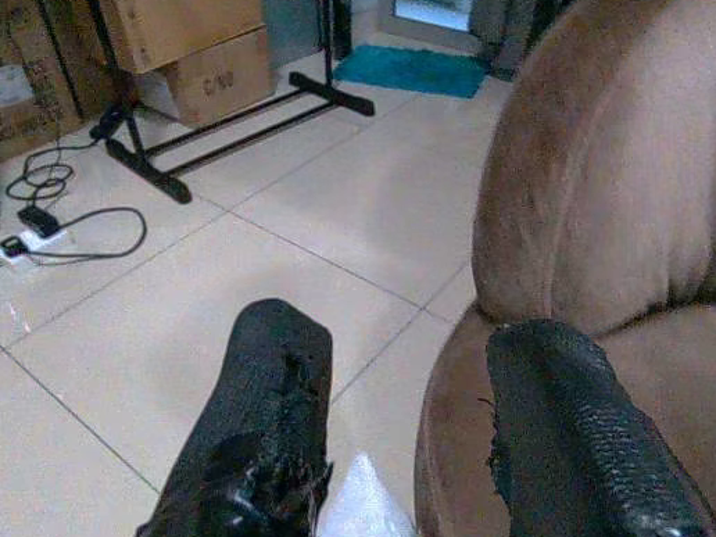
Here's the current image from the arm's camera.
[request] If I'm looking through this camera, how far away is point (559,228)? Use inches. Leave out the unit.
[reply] 17.5
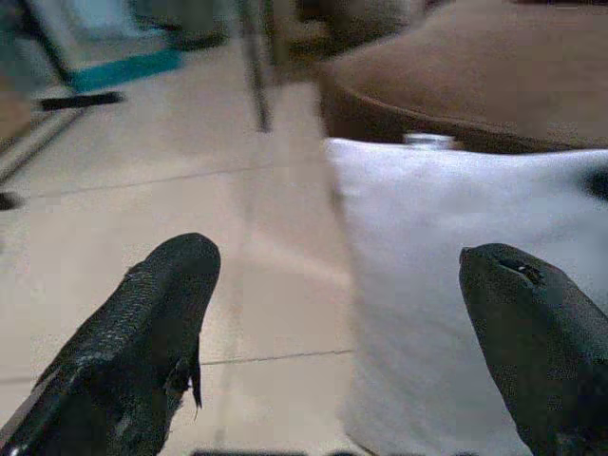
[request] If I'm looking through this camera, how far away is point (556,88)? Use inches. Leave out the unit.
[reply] 14.6
